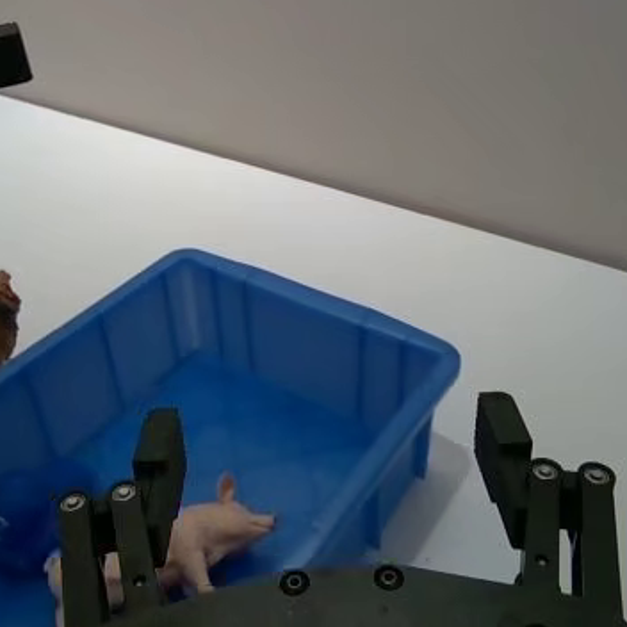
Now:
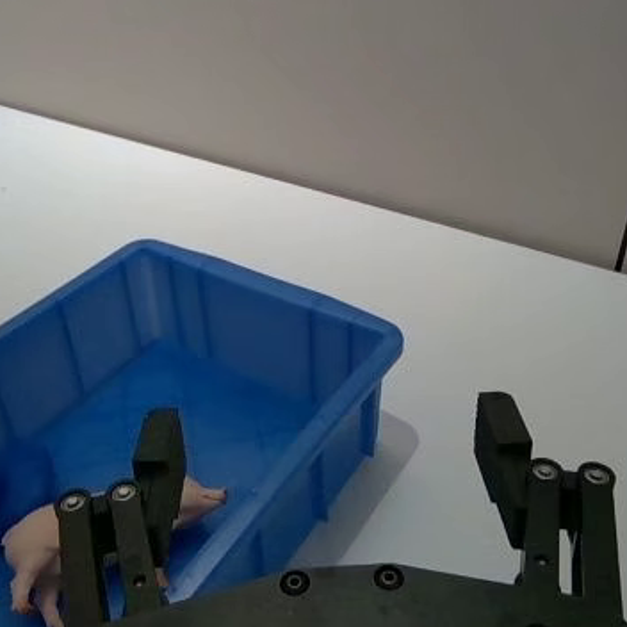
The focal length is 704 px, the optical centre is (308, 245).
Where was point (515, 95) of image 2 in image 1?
[567, 99]
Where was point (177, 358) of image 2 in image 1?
[218, 372]
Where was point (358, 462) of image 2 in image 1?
[409, 484]
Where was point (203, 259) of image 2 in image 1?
[248, 270]
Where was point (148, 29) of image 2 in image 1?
[183, 29]
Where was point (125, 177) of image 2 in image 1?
[159, 180]
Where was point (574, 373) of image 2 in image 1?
out of view
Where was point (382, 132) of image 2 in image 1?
[424, 137]
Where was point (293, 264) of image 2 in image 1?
[333, 273]
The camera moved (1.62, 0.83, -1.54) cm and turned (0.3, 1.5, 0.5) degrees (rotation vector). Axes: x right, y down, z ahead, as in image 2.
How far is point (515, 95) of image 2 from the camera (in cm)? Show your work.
Same point in image 1: (567, 99)
Lens distortion: small
Without the rotation = (567, 99) rotated by (-0.3, -1.5, -0.5) degrees = (545, 102)
Shift in x = 545 - 515 = 30 px
Pixels from centre = 545 - 308 = 237 px
Depth = (focal length * move right - pixels from centre * move ahead) / shift = (704 * 1.62 - 237 * (-1.54)) / 30 = (1140.48 - (-364.98)) / 30 = 1505.46 / 30 = 50.2 cm
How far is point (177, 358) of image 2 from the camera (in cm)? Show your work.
Same point in image 1: (218, 372)
Lens distortion: small
Without the rotation = (218, 372) rotated by (-0.3, -1.5, -0.5) degrees = (200, 377)
Shift in x = 200 - 177 = 23 px
Pixels from centre = 200 - 308 = -108 px
Depth = (focal length * move right - pixels from centre * move ahead) / shift = (704 * 1.62 - (-108) * (-1.54)) / 23 = (1140.48 - 166.32) / 23 = 974.16 / 23 = 42.4 cm
